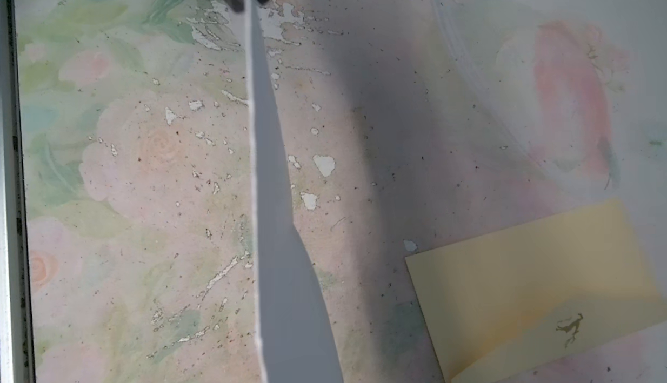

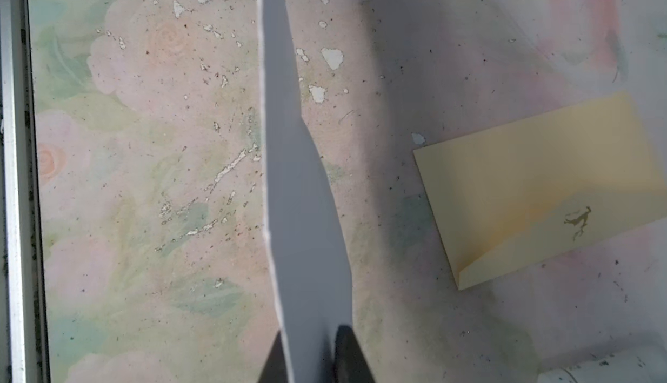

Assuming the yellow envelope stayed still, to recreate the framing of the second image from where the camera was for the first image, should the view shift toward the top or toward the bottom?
toward the bottom
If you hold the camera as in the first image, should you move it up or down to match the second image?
down
